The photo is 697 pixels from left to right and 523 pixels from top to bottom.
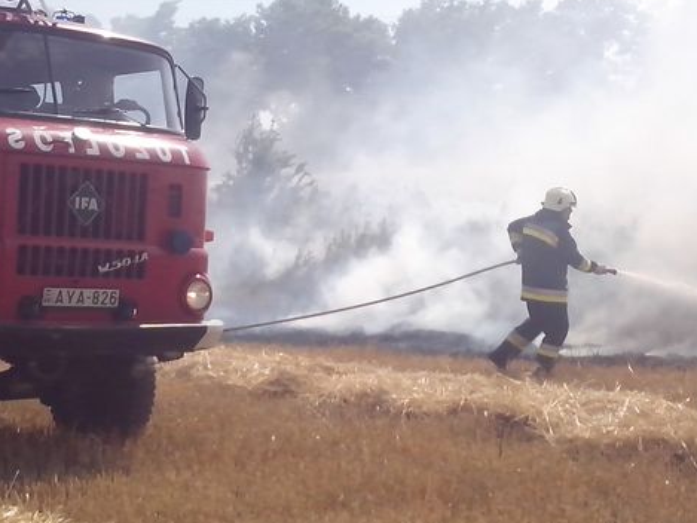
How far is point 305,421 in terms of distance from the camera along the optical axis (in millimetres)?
9850

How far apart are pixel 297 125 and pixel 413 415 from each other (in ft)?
119

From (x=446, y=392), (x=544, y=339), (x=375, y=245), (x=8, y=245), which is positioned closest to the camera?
(x=8, y=245)

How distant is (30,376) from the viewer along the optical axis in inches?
317

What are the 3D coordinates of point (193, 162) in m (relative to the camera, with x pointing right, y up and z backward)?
(-1.00, 0.64, -8.39)

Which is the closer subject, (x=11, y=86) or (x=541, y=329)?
(x=11, y=86)

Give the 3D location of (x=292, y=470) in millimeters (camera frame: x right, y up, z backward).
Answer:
(-337, -1229, -7778)

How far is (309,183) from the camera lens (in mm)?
31180

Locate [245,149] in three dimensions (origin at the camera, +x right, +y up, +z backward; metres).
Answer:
(-2.61, 2.87, -33.27)

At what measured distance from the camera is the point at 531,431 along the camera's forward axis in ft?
30.9

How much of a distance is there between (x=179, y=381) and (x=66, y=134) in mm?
4979

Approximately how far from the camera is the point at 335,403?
10718 mm

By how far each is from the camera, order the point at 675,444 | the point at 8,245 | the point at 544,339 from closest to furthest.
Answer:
the point at 8,245 → the point at 675,444 → the point at 544,339

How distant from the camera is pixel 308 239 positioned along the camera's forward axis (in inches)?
1124

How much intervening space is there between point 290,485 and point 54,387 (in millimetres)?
1995

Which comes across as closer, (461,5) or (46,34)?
(46,34)

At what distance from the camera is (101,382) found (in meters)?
8.83

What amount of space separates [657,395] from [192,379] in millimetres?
4114

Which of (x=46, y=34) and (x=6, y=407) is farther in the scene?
(x=6, y=407)

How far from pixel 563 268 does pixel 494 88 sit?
3364 centimetres

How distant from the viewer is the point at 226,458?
8.10 metres

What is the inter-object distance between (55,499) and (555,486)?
9.34 ft

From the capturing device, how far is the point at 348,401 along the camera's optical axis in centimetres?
1075
